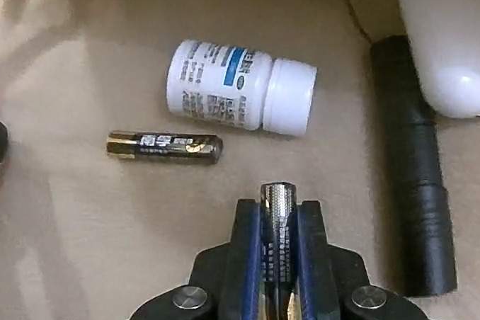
From which side of the photo should a sideways-moving cover start so that the battery @ x=127, y=145 stays visible longer than the white pill bottle @ x=230, y=84, right or left?
right

If the battery @ x=127, y=145 gets towed away from the middle of the image, which side goes last, left or right?
right

